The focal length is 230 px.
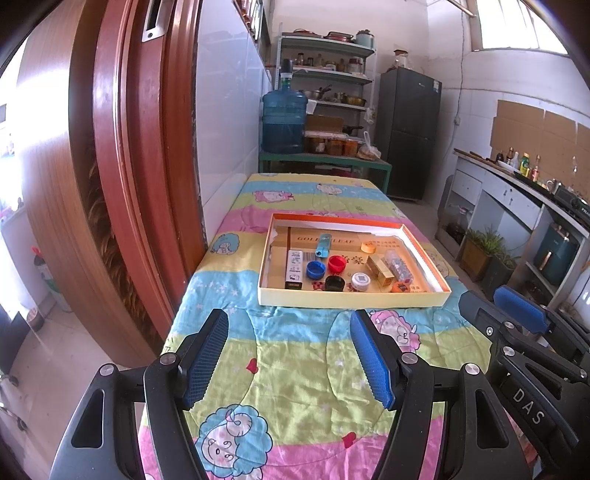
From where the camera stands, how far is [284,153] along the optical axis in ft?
4.04

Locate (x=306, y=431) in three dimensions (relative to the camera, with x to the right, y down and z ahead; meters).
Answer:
(0.015, 0.168, 0.166)

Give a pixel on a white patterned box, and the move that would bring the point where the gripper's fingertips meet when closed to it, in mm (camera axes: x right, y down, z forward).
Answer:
(294, 268), offset (6, -10, 216)

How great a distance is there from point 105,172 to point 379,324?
1.486ft

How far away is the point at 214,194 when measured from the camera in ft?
1.45

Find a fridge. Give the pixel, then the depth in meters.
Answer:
(409, 135), 1.865 meters

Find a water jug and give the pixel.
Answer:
(284,124)

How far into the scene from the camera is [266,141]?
121.2cm

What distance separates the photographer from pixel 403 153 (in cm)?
198.5

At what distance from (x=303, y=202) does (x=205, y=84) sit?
397 millimetres

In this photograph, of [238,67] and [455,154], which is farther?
[455,154]

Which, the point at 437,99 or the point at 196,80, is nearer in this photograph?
the point at 196,80

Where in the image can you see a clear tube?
[398,266]

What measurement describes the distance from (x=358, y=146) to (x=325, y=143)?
22.6 cm

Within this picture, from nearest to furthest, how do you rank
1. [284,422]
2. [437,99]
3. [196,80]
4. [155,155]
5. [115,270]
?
[284,422] → [155,155] → [196,80] → [115,270] → [437,99]

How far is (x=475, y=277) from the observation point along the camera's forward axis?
111.5cm

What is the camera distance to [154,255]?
32.0 cm

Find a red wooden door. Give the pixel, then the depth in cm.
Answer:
[122,166], 23.2 cm

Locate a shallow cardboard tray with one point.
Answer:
(354, 297)

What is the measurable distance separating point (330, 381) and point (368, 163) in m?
1.28

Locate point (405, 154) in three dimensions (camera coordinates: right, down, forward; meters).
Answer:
(1.181, -1.016, 1.986)

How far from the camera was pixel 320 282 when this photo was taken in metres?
0.34

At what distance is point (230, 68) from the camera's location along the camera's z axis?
0.41m
